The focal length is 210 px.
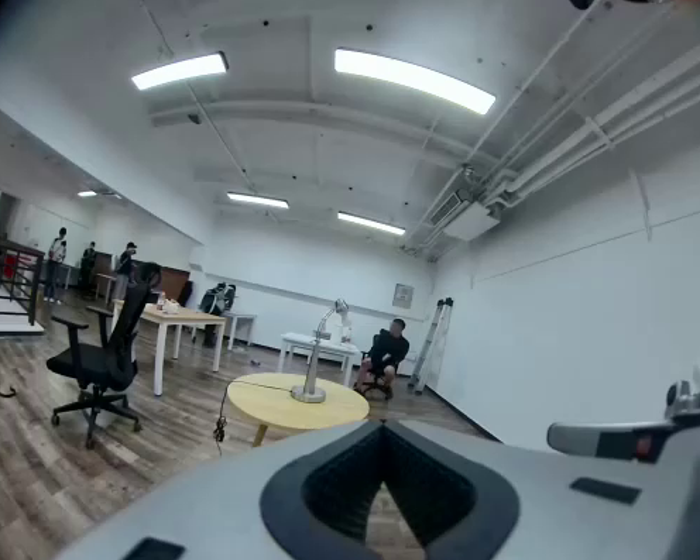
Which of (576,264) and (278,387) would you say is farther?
(576,264)

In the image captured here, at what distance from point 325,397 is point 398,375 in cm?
434.3

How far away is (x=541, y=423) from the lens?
1218mm

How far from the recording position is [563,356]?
1270 millimetres

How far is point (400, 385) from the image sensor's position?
3.822 meters

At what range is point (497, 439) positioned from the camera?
163.7 centimetres

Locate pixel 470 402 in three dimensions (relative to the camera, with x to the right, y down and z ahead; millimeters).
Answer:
(1665, 1693, 2353)

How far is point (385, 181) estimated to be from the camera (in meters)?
3.473

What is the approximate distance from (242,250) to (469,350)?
17.730 ft

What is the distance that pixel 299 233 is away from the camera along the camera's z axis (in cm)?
526.3

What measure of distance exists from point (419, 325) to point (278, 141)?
4684 mm

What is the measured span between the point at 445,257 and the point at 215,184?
5.336m

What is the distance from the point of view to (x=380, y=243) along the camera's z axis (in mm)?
5236

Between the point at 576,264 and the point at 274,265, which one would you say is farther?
the point at 274,265

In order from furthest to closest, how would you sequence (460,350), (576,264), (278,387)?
(460,350)
(576,264)
(278,387)

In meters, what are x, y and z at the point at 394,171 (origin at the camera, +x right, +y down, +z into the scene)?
(0.659, -1.738, 3.209)

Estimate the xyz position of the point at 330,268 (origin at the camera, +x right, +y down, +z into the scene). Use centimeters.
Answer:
(-45.3, -27.1, 510.7)

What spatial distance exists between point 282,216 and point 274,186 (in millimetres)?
922

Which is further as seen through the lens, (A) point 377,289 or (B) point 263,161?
(A) point 377,289

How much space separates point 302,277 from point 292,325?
1.149 m

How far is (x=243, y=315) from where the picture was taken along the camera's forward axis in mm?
4363

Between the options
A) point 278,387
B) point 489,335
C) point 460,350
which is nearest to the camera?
point 278,387

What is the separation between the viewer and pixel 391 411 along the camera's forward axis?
2.441 meters
